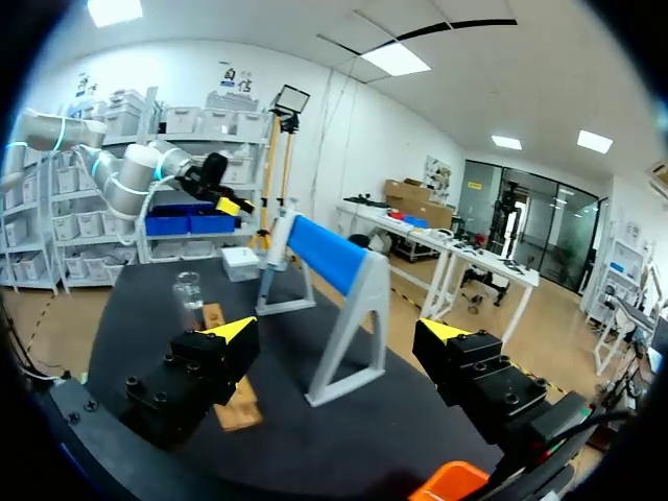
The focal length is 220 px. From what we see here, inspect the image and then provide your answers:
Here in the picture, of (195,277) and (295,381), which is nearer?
(295,381)

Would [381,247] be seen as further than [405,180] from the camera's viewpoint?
No

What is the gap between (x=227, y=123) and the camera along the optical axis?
4.927 feet

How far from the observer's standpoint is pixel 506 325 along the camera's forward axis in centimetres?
180.8

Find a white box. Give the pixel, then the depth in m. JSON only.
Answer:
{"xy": [241, 262], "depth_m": 0.648}

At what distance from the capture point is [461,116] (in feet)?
9.403

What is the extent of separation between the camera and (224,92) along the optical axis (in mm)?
1713

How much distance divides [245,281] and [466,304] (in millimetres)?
2475

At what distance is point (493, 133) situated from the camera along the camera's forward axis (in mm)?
3020

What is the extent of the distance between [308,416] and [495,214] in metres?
3.173

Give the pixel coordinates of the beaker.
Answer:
[189, 291]

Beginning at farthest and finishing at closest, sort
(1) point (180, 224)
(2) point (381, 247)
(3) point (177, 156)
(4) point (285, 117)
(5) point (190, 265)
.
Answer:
(2) point (381, 247) > (4) point (285, 117) > (1) point (180, 224) > (5) point (190, 265) > (3) point (177, 156)

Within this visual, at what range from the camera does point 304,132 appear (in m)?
2.414

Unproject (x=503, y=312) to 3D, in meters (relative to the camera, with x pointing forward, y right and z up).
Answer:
(2.053, 2.039, -0.851)

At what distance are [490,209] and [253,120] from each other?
548.7 cm

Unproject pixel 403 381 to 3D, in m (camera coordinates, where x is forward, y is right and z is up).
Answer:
(0.368, 0.132, -0.279)

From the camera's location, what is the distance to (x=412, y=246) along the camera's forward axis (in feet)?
10.658

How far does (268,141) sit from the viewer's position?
1.707 m

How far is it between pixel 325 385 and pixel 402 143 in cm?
385.0
